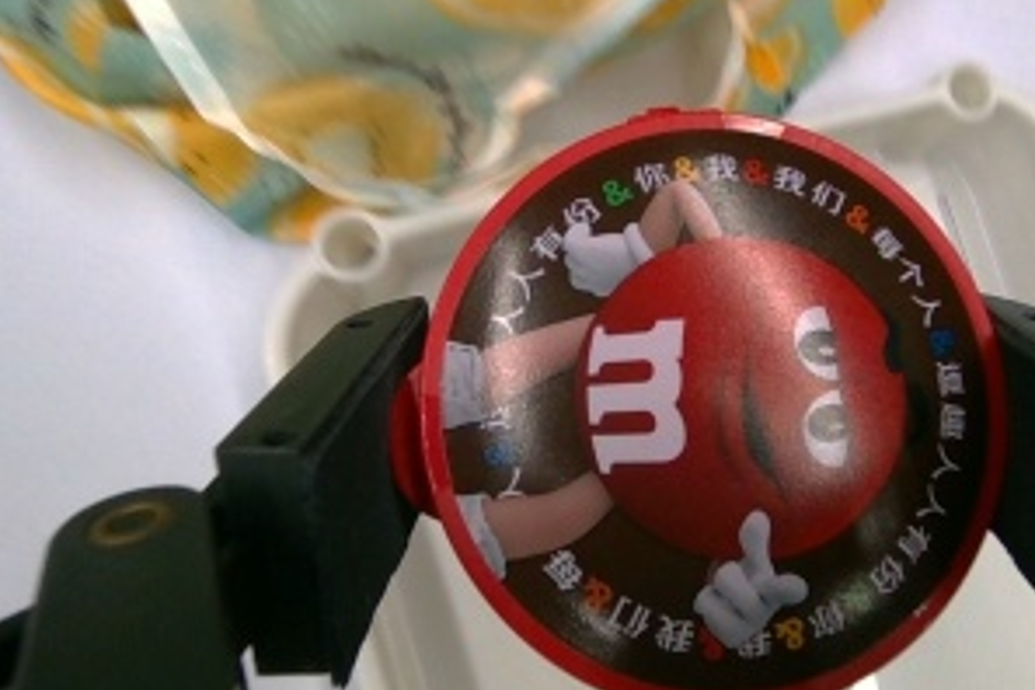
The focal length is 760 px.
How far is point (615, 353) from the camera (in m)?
0.081
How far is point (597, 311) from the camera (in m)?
0.081
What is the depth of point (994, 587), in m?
0.225
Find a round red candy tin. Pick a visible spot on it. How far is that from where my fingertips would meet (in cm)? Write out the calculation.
Where the fingertips would meet: pixel (685, 333), depth ~ 11.2 cm
Round red candy tin: pixel (712, 378), depth ~ 8.1 cm
Ahead = object depth - fingertip depth = 8.1 - 11.2 = -3.1 cm
Right of the fingertips ~ 0.0 cm
Down from the fingertips ~ 0.3 cm
Total distance = sqrt(ahead**2 + right**2 + down**2) = sqrt((-3.1)**2 + 0.0**2 + 0.3**2) = 3.1 cm
